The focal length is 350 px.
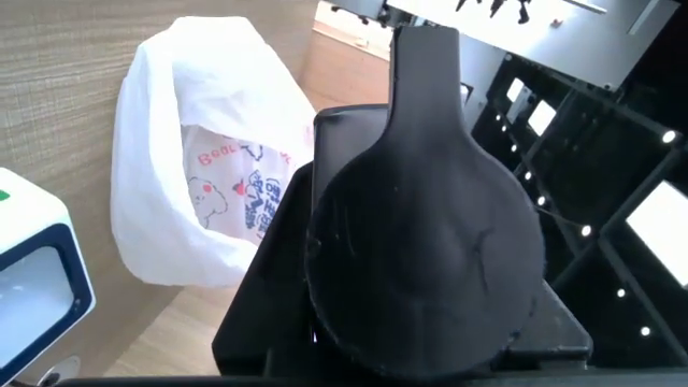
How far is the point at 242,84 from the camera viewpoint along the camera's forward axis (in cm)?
33.5

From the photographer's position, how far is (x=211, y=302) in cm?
59.4

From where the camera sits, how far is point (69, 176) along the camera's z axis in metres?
0.29

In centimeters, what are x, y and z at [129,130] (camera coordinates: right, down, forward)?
(-17.7, -4.8, 28.8)

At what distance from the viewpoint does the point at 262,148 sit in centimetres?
42.4

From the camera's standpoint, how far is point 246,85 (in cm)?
33.6

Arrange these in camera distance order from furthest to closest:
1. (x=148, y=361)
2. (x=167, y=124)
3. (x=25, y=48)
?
1. (x=148, y=361)
2. (x=167, y=124)
3. (x=25, y=48)

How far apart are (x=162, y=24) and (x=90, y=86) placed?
0.09m

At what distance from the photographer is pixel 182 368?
1.636 feet

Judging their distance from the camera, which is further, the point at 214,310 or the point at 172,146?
the point at 214,310

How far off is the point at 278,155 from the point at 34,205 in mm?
237

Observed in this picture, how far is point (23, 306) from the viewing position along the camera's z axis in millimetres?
218

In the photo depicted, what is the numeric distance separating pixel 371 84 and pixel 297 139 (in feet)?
1.38

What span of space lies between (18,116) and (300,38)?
0.52 metres

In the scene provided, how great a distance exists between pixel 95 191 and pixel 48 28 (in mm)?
153

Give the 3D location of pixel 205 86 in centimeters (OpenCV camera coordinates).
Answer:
(-13.6, -10.1, 34.5)

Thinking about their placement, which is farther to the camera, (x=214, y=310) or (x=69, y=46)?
(x=214, y=310)

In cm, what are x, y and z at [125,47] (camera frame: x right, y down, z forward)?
(-17.7, -11.4, 28.3)

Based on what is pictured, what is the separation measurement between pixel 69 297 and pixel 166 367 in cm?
29.9

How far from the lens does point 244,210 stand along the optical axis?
49.1cm

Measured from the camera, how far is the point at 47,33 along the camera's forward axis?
8.71 inches

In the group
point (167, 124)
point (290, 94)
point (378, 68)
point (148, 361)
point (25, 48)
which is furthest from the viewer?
point (378, 68)

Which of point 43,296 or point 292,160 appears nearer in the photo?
point 43,296
